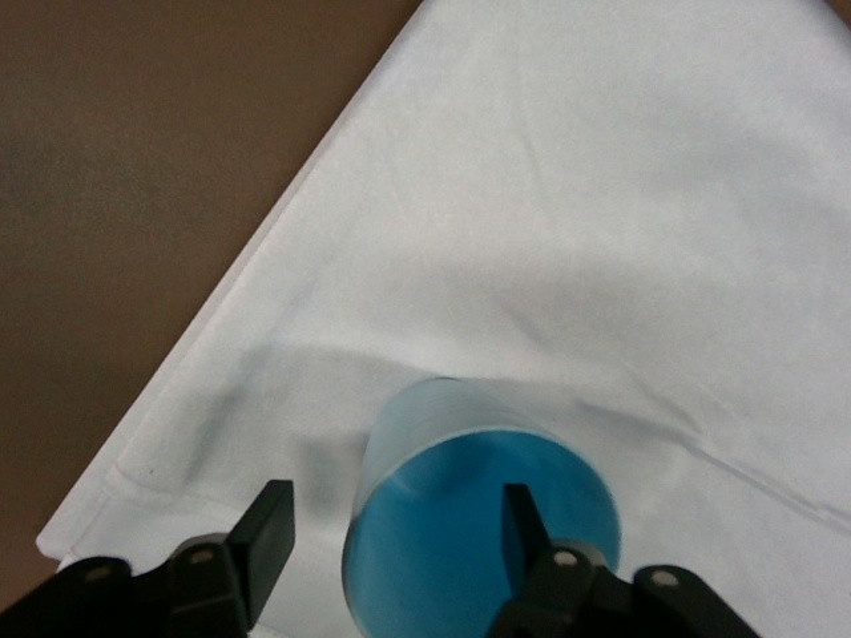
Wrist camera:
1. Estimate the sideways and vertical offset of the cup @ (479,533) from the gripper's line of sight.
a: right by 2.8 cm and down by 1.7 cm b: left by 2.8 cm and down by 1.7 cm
a
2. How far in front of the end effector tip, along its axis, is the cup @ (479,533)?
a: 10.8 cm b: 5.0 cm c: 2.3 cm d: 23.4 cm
c
